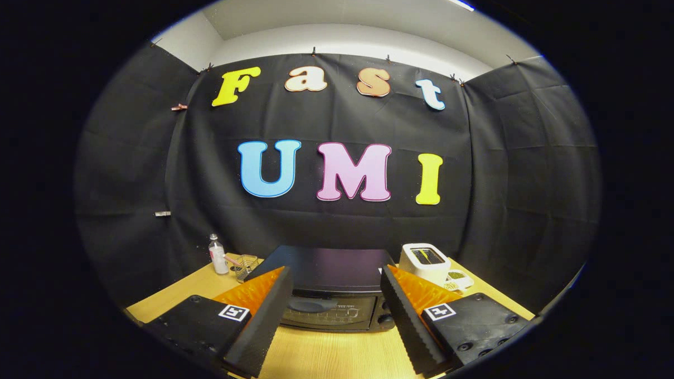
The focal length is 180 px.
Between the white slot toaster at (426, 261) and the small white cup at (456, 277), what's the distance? Estimated: 23.0 cm.
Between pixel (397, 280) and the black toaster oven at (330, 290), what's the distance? Estimated: 22.4 cm.
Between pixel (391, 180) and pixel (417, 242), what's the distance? Estimated: 41.4 cm.
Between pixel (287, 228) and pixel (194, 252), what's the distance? Estimated: 57.3 cm.
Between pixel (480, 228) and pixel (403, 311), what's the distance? Estimated: 116.6 cm.
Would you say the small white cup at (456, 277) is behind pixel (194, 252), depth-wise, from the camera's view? nope
